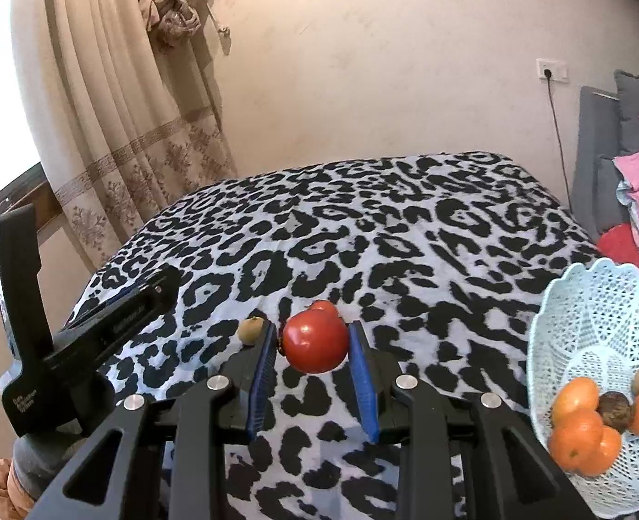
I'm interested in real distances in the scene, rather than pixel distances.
Euclidean pixel (525, 194)–pixel (262, 180): 46.4 cm
pixel (225, 49) distance to camera: 93.3 cm
pixel (262, 180) depth: 52.4 cm
